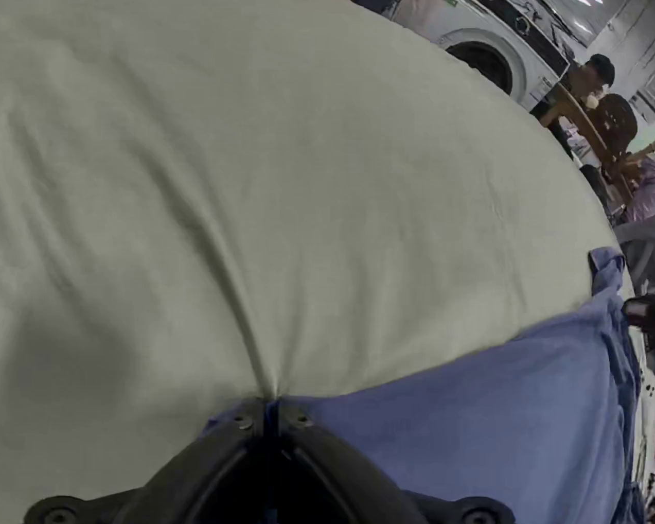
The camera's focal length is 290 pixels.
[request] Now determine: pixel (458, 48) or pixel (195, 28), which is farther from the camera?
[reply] That's pixel (458, 48).
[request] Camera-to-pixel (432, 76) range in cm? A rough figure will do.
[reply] Looks like 38 cm.
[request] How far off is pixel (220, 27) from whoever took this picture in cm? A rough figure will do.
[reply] Approximately 20 cm.
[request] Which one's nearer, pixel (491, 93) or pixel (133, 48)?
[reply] That's pixel (133, 48).
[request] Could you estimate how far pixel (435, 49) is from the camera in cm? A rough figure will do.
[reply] Maybe 55 cm.
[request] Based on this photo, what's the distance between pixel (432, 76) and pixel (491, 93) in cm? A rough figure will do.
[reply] Estimated: 30 cm.
